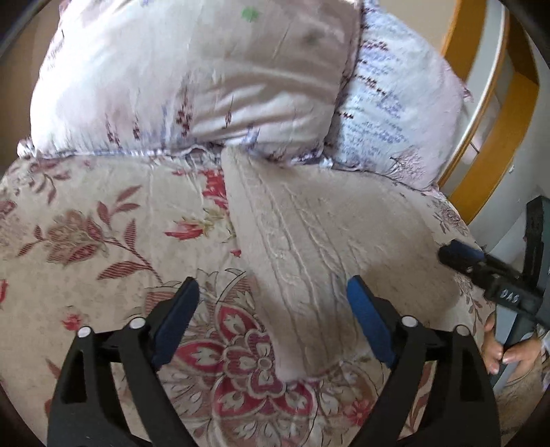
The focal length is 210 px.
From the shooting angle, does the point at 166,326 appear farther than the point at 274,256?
No

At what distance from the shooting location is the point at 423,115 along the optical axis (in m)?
0.322

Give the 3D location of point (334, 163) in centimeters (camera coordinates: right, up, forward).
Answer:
(10.6, 10.8, 35.3)

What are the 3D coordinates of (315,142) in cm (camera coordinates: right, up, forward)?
(6.4, 12.7, 30.9)

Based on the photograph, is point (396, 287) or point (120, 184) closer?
point (396, 287)

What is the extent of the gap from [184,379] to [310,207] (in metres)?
0.154

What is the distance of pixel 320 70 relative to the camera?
0.820 feet

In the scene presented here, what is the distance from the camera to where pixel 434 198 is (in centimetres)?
50.9

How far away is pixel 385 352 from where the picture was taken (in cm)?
6.4

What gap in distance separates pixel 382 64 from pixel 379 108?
0.094 m

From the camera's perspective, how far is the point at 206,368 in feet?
0.356

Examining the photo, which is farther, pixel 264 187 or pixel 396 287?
pixel 264 187

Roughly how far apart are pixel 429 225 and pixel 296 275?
39.4cm

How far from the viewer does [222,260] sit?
0.564 feet

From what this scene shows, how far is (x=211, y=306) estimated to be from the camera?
14.2 centimetres

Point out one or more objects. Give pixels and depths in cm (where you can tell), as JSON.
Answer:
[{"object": "knitted garment", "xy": [309, 248], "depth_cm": 13.2}, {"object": "pillows", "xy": [206, 79], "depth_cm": 19.1}, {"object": "bed", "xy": [86, 241]}]

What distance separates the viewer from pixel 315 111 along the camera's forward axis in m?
0.281

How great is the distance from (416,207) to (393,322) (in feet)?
1.407
